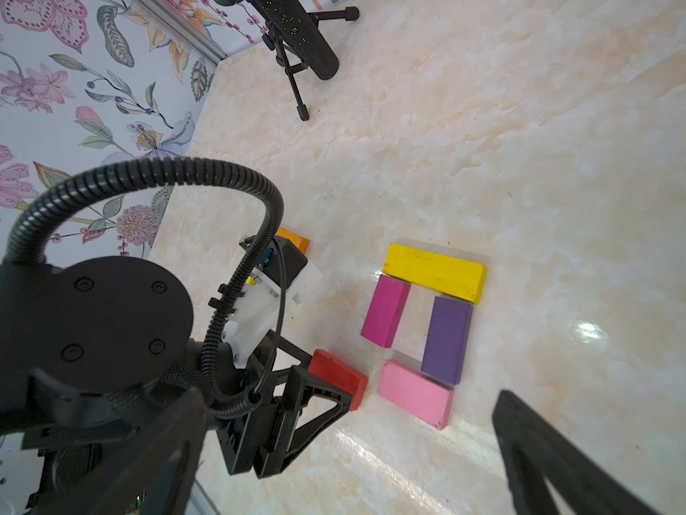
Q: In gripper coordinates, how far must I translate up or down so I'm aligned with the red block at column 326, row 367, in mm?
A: Move 144mm down.
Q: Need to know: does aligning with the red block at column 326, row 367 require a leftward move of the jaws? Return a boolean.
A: True
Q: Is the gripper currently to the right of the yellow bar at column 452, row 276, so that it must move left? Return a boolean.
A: False
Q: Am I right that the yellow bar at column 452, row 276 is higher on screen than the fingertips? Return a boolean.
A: True.
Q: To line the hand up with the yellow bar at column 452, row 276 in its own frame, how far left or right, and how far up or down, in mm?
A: Move the gripper 84mm right and 44mm down.
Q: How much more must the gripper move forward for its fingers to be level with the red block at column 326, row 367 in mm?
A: The red block at column 326, row 367: 149mm.
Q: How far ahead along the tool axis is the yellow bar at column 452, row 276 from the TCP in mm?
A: Something like 152mm.
